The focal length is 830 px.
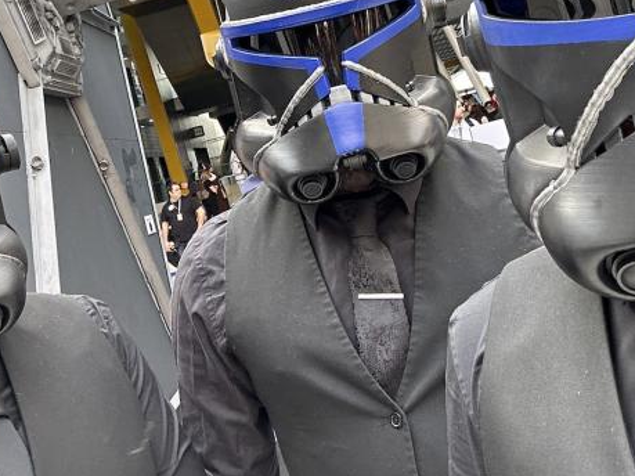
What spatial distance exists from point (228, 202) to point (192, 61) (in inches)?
202

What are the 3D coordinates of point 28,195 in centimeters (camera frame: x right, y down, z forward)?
(-158, -24, 455)

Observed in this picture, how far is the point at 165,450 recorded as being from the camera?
157cm

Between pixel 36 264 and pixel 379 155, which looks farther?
pixel 36 264

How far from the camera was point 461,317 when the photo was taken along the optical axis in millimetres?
1010

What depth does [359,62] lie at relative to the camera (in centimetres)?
171

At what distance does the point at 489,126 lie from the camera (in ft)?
13.7

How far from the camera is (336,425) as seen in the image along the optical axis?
5.43ft

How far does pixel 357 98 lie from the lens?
170cm

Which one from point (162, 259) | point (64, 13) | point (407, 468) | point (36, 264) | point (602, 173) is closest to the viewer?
point (602, 173)

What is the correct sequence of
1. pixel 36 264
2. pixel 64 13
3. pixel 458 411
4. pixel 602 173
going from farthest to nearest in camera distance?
pixel 64 13 > pixel 36 264 > pixel 458 411 > pixel 602 173

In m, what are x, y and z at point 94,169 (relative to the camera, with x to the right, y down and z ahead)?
(-1.51, -0.47, 5.61)

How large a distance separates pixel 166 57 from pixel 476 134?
10.7 m

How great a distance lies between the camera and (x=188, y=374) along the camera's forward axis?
1.76 m

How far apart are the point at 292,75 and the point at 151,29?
12.7 m

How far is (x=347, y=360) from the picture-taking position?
1.60 meters

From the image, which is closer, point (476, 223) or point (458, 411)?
point (458, 411)

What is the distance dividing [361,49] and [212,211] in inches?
311

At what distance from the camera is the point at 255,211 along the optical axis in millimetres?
1822

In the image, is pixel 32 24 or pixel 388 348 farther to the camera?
pixel 32 24

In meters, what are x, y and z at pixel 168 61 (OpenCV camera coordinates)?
(-2.57, -3.05, 14.08)

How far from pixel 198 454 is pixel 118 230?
13.5 feet

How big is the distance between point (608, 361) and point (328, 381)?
86 centimetres
